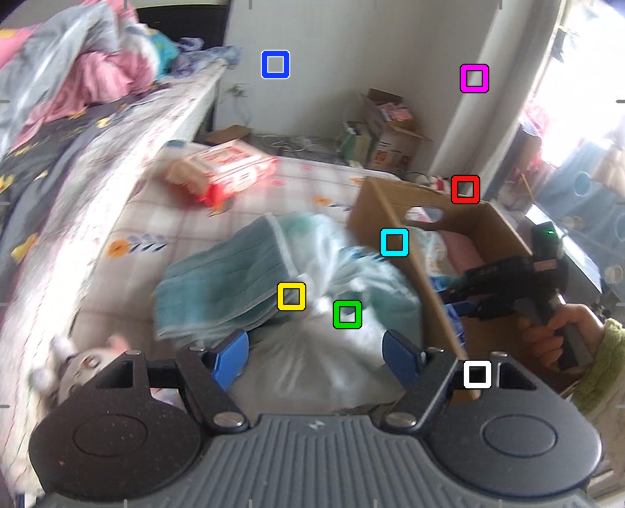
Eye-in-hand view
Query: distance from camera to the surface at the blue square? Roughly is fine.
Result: 153 cm or so.
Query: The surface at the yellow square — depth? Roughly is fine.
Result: Its depth is about 25 cm.
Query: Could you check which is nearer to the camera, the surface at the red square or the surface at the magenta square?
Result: The surface at the magenta square, I think.
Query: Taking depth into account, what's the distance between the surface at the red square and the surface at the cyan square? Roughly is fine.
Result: Close to 162 cm.
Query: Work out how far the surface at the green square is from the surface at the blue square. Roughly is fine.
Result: That's roughly 187 cm.
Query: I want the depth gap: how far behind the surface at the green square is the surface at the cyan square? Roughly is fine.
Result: My estimate is 7 cm.
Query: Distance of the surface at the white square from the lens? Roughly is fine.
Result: Roughly 8 cm from the viewpoint.
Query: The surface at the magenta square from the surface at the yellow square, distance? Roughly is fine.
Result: About 167 cm.
